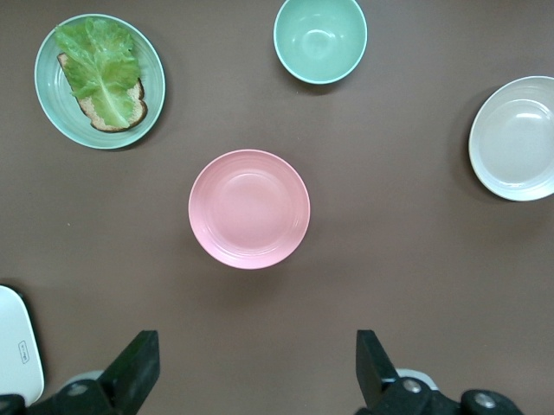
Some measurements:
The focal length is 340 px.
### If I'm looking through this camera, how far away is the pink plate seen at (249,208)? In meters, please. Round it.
0.57 meters

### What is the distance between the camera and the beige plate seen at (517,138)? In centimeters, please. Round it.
55 centimeters

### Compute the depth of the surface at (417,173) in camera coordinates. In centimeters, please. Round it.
56 centimeters

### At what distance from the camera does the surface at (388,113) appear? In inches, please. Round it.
21 inches

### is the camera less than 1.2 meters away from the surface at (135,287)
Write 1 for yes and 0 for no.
1

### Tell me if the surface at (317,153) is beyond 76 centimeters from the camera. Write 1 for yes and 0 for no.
0

